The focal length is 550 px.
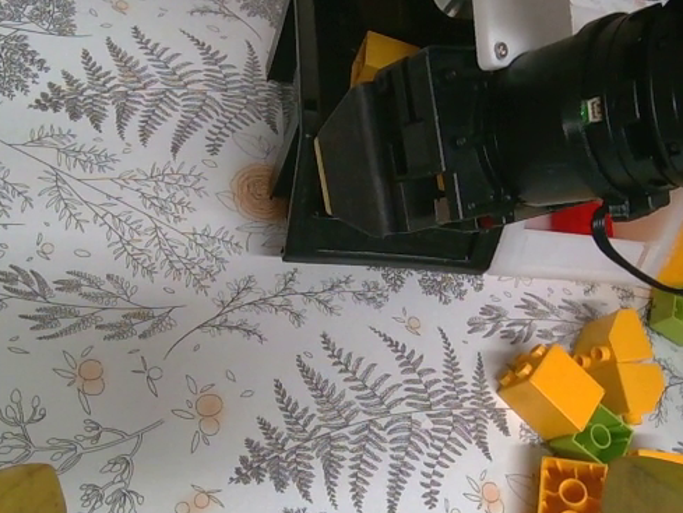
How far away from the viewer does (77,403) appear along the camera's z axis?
0.241m

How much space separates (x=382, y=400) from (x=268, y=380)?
0.204 feet

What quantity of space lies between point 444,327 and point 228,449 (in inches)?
5.64

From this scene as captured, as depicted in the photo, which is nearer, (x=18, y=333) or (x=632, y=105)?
(x=632, y=105)

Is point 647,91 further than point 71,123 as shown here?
No

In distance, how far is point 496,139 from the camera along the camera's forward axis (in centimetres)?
19.5

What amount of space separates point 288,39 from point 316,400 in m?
0.214

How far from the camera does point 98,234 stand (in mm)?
280

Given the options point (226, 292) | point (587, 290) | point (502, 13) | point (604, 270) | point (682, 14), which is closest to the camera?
point (682, 14)

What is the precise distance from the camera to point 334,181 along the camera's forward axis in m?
0.239

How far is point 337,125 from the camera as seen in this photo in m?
0.228

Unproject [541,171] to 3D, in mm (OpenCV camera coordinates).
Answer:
(67, -28, 185)

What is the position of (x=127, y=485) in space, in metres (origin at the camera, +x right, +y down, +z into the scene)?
(-0.095, 0.102, 0.232)

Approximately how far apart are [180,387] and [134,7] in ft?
0.828

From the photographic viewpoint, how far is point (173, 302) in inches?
10.89

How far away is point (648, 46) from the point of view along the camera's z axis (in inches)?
6.08

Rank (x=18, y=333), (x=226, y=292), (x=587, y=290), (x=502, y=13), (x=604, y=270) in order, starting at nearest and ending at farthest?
(x=502, y=13), (x=18, y=333), (x=226, y=292), (x=604, y=270), (x=587, y=290)

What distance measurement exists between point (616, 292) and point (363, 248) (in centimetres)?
20.2

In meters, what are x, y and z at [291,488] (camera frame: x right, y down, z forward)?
(-0.024, 0.111, 0.254)

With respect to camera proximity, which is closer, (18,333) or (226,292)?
(18,333)

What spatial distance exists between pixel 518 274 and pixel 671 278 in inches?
4.22

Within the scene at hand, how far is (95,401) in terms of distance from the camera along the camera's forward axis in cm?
24.4

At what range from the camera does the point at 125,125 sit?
1.032 ft
